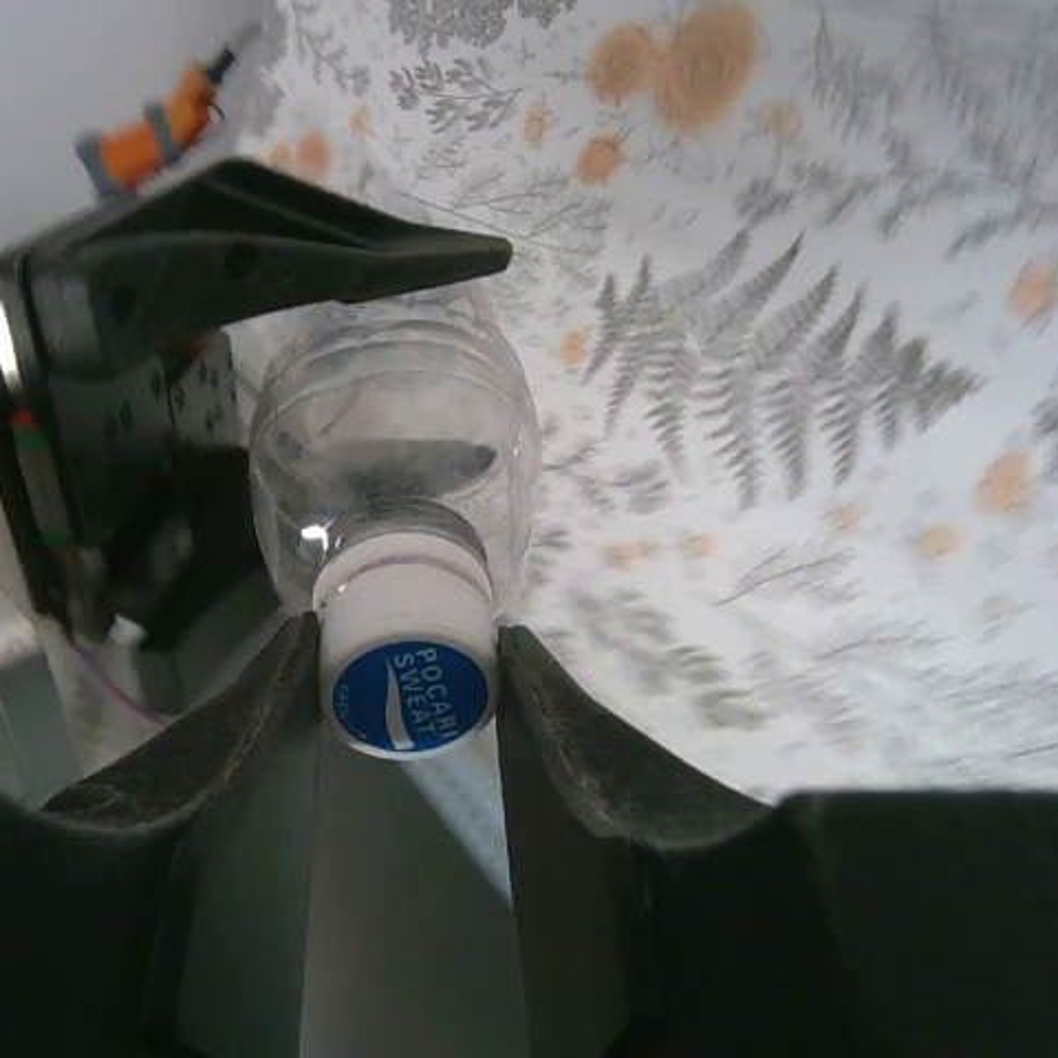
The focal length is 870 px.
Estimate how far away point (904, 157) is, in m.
0.282
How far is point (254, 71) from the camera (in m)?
0.598
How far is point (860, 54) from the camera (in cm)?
29.0
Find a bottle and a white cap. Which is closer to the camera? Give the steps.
Bottle: pixel (397, 439), depth: about 17.0 cm
White cap: pixel (402, 600), depth: about 13.1 cm
Compare the depths: 13.1 < 17.0
Closer to the camera: white cap
